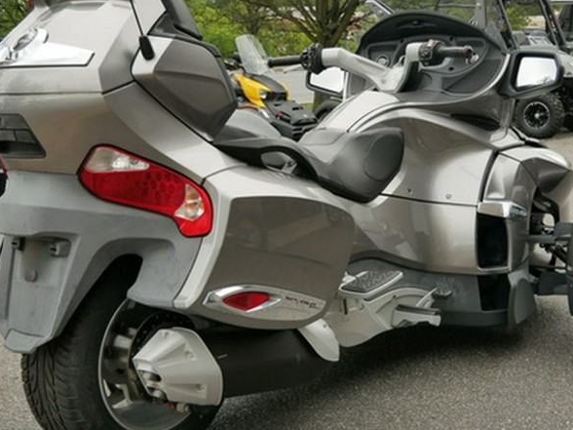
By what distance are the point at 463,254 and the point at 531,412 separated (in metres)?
0.72

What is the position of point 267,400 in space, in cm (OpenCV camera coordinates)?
(-7, 70, 346)

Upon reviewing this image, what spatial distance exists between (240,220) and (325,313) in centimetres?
62

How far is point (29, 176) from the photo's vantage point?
2641mm

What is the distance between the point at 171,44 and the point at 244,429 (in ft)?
4.56

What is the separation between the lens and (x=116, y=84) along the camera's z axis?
8.08 feet

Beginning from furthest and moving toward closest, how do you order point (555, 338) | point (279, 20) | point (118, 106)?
point (279, 20), point (555, 338), point (118, 106)

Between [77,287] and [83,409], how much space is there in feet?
1.22

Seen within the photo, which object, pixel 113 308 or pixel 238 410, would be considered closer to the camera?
pixel 113 308

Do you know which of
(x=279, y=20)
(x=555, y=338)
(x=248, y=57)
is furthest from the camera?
(x=279, y=20)

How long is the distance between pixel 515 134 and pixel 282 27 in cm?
1285

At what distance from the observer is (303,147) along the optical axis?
312 cm

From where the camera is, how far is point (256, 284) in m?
2.70

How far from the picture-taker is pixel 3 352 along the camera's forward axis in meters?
4.20

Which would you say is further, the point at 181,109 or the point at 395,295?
the point at 395,295

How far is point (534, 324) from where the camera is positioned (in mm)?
4294

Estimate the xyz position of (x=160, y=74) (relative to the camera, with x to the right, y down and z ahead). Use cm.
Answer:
(-35, -38, 251)

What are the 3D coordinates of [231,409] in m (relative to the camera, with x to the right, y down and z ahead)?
(-0.20, 0.71, 3.39)

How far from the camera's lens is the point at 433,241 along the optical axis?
12.1 ft

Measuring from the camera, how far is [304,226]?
284 cm

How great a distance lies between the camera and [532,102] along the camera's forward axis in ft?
43.1

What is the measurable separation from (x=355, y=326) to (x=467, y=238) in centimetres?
67

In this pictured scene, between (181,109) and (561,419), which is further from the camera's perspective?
(561,419)
